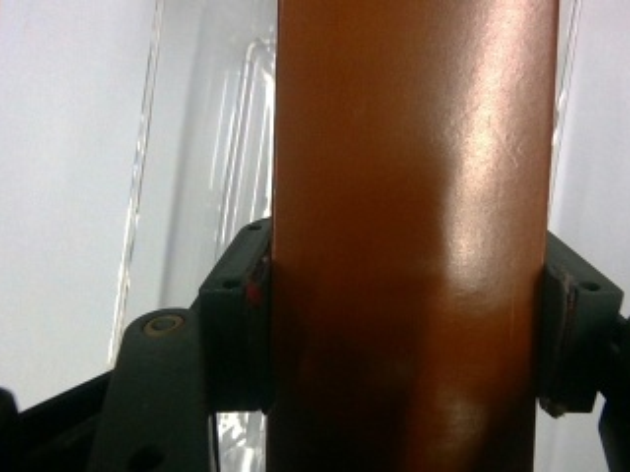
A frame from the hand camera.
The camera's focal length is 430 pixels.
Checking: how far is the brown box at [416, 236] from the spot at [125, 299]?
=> ~0.237 meters.
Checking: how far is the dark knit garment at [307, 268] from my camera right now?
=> I don't see any dark knit garment in this image.
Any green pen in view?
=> No.
